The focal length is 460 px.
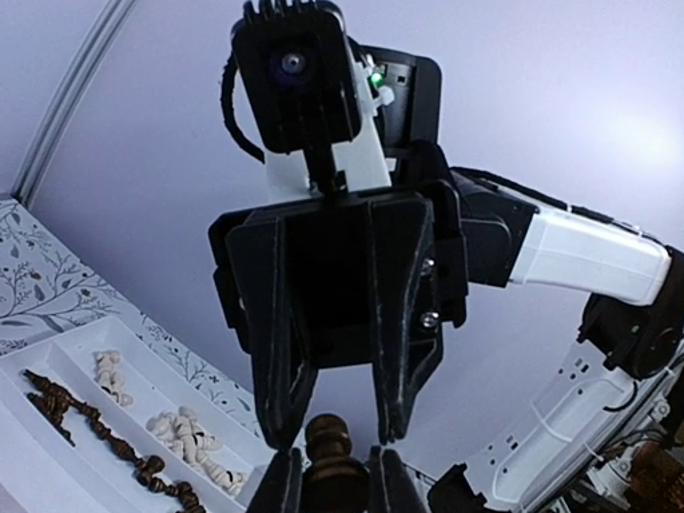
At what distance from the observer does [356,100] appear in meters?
0.147

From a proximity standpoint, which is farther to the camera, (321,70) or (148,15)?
(148,15)

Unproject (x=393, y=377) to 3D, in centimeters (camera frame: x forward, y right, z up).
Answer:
(11.0, 1.3, -3.0)

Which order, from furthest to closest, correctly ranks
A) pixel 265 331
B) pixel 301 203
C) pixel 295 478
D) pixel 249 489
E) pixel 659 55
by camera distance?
1. pixel 659 55
2. pixel 249 489
3. pixel 301 203
4. pixel 265 331
5. pixel 295 478

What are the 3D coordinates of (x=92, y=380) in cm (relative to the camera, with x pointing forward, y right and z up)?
(39.0, -24.2, -12.3)

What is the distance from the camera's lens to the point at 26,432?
1.019ft

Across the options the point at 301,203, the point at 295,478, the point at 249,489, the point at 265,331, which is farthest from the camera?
the point at 249,489

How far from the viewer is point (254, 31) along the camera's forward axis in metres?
0.126

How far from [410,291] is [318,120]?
65mm

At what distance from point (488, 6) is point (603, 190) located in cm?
30.7

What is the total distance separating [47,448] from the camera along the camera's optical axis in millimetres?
311

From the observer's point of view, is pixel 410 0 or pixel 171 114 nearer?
pixel 410 0

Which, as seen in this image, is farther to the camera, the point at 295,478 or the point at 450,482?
the point at 450,482

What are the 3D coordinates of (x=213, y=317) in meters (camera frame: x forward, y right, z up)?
(0.652, -0.190, -0.091)

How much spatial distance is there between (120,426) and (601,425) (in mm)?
704

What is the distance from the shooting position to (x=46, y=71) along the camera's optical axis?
0.534 meters

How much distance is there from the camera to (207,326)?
0.655 m

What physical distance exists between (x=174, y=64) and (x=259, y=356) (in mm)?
607

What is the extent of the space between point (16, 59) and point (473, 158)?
0.640 meters

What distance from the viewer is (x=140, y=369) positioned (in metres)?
0.488

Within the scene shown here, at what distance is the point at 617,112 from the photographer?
553 millimetres

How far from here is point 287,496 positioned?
74 millimetres

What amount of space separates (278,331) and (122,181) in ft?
2.007
